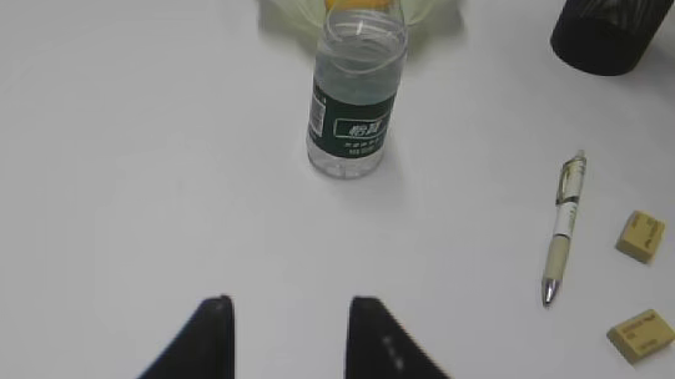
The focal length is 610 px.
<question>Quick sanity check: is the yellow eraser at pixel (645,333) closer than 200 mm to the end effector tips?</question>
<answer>no</answer>
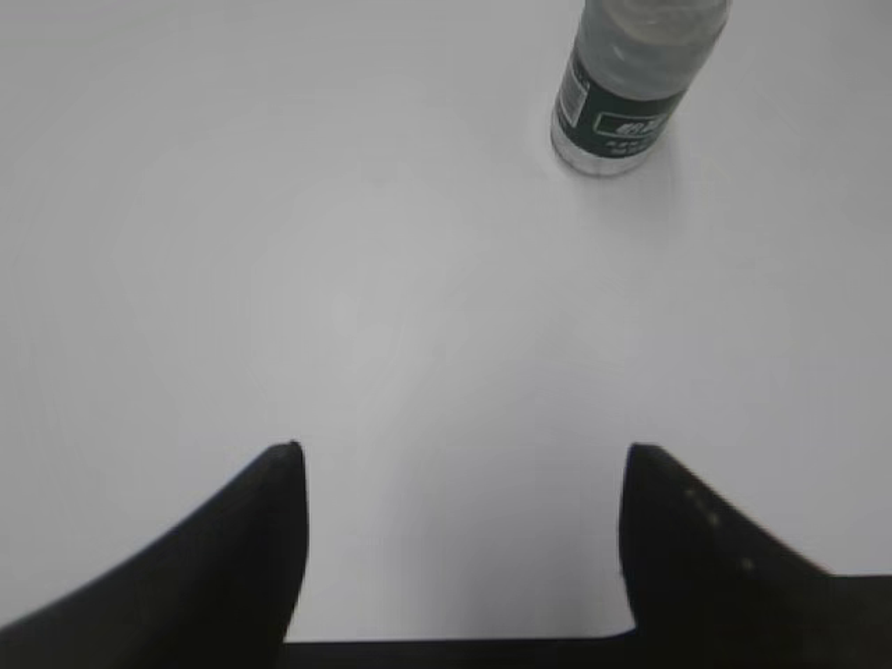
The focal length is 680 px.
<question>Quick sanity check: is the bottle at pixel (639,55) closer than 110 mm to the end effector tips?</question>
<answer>no</answer>
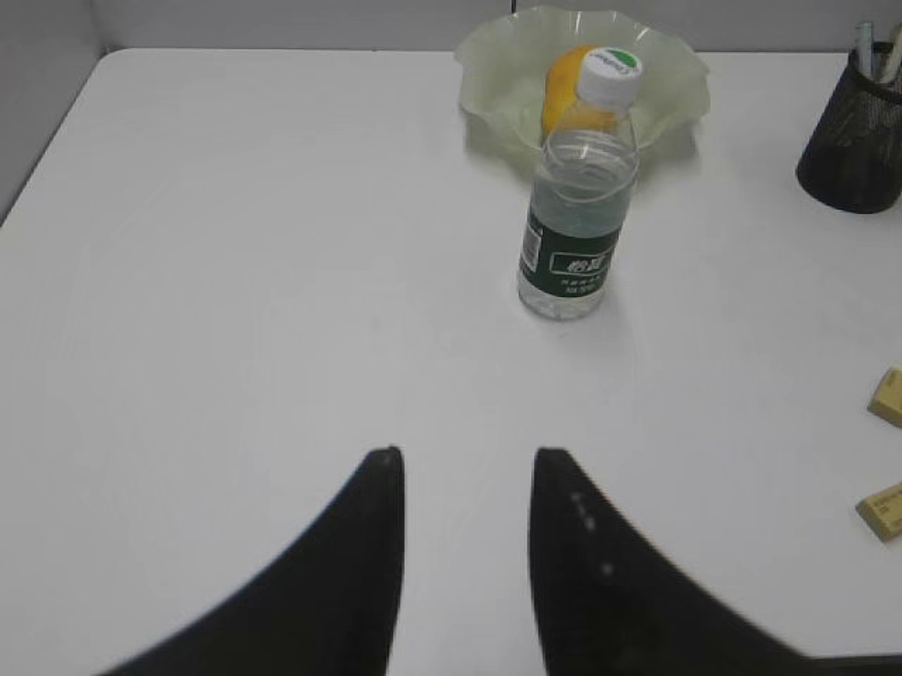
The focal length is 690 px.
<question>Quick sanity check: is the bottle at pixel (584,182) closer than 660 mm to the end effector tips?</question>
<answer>yes</answer>
